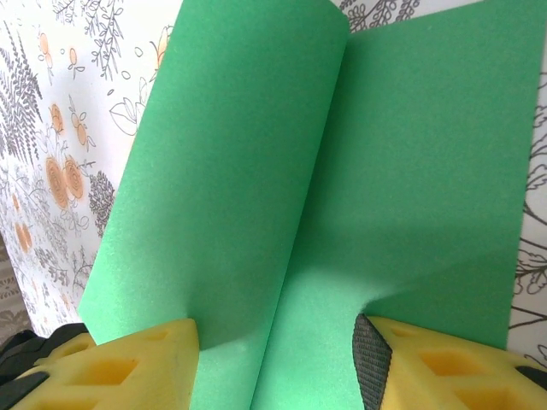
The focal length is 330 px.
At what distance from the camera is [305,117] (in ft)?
0.24

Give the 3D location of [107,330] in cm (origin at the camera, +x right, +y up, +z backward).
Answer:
(-4.8, -3.6, -9.4)

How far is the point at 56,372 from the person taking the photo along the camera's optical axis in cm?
6.2

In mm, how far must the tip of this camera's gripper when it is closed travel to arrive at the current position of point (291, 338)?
20

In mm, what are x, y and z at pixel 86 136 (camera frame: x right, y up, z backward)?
(-108, 39, -190)

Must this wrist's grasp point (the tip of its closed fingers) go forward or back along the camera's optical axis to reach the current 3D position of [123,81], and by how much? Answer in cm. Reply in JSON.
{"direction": "forward", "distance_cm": 5.4}

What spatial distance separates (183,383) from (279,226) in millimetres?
44

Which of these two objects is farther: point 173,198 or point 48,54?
point 48,54

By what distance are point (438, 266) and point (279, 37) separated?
0.195 ft

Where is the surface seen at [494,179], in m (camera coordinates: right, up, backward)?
(0.042, 0.005, -0.063)

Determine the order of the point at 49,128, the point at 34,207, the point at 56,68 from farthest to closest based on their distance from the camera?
the point at 34,207
the point at 49,128
the point at 56,68

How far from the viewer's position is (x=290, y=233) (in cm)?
8.7

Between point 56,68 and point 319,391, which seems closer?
point 319,391

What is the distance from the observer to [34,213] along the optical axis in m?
0.32

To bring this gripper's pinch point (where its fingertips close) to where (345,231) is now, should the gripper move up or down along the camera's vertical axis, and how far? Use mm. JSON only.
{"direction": "up", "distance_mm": 28}

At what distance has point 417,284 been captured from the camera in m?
0.08

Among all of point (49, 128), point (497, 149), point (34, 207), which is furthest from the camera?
point (34, 207)

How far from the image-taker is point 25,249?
404 mm

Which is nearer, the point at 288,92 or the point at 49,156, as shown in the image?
the point at 288,92

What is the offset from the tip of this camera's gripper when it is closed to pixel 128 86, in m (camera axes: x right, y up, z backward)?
(-0.066, 0.087, -0.052)

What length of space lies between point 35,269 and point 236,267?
16.55 inches

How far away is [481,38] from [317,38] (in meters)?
0.03

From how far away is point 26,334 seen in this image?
0.16 m

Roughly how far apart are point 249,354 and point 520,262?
0.232 feet

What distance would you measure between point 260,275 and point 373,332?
0.102 ft

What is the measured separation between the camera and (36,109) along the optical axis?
9.46 inches

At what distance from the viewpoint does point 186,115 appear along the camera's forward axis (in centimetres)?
7.3
